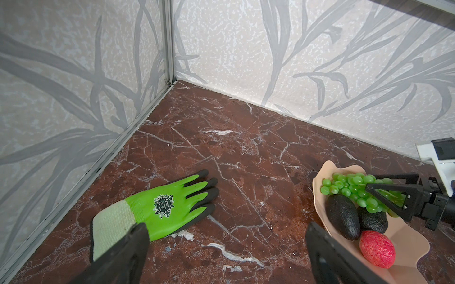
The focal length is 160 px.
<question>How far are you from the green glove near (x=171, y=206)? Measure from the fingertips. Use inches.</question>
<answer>10.5 in</answer>
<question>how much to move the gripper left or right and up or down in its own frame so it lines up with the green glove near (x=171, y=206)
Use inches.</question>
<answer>4.3 in left, then 6.6 in down</answer>
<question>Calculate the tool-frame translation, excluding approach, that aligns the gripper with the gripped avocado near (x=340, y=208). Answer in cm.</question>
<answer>26.3 cm right, then 20.4 cm down</answer>
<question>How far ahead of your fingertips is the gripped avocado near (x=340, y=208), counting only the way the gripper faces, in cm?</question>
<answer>19.6 cm</answer>
